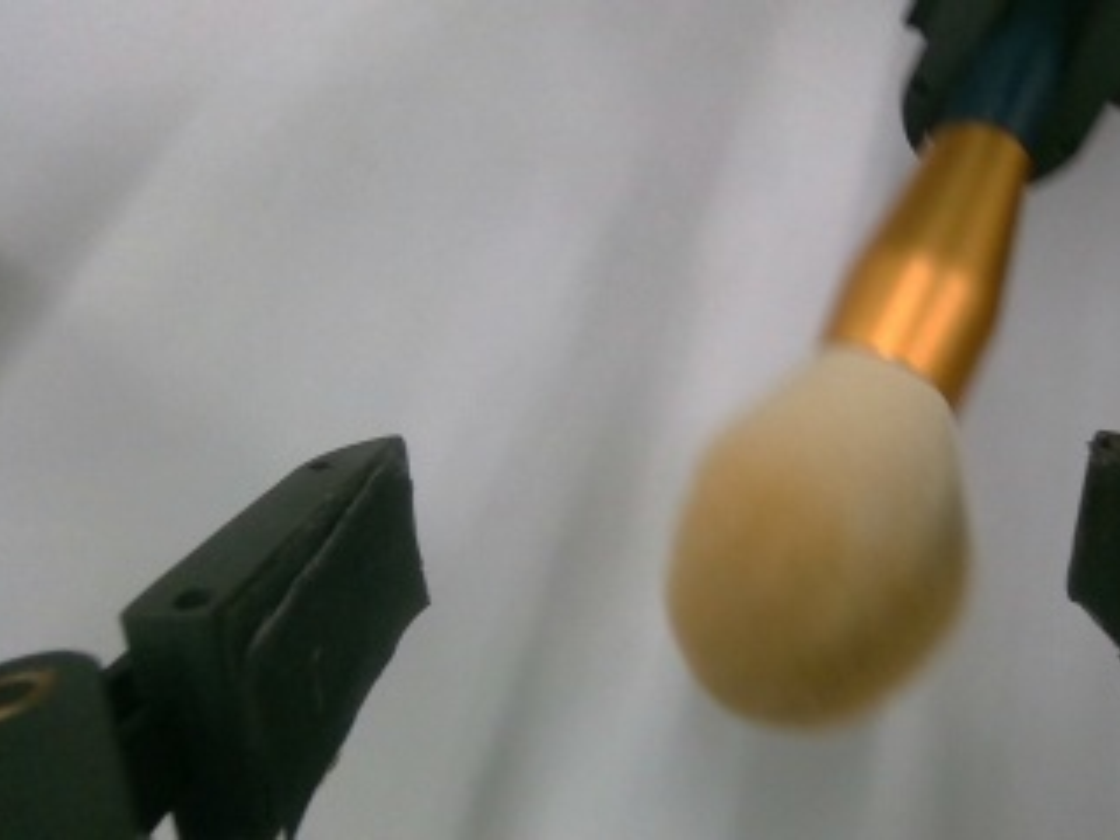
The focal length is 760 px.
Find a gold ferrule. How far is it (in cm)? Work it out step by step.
Pixel: (922, 288)
Opposite edges: (888, 222), (1004, 280)
Span in pixels = √((1004 - 888)² + (280 - 222)²) = 130 px
True span ≈ 1.9 cm
Distance = focal length × true span / span in pixels = 760 × 1.9 / 130 = 11.1 cm
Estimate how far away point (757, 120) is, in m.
0.23
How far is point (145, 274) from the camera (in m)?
0.18
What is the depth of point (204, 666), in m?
0.06
